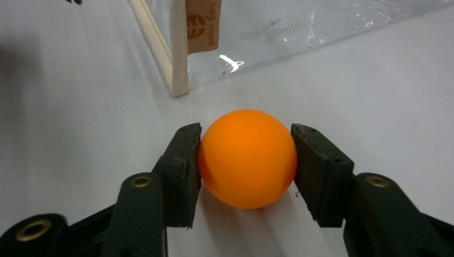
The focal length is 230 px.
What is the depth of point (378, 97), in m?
0.142
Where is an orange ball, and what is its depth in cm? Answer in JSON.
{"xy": [247, 161], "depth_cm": 6.9}
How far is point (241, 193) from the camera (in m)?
0.070
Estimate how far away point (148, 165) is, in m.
0.120
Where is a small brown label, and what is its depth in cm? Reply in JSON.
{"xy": [199, 29], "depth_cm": 11.0}
